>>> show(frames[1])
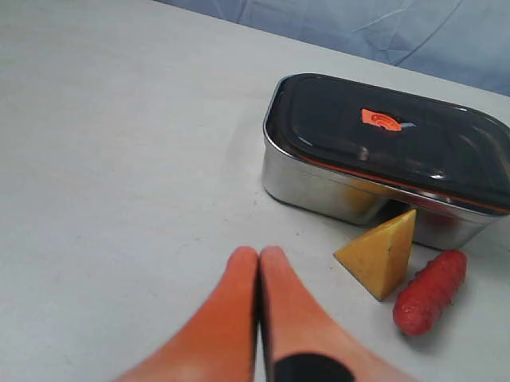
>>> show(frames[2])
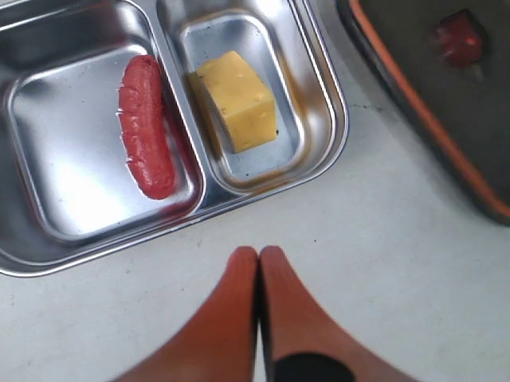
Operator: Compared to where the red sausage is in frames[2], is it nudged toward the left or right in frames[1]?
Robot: right
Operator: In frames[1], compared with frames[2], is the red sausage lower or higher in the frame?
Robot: lower
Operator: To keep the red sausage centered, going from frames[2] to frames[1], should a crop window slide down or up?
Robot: down
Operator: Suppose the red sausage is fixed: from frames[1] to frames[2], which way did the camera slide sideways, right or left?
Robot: right
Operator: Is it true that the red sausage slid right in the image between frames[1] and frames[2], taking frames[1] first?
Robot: no
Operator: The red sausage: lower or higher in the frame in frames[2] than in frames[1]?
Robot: higher
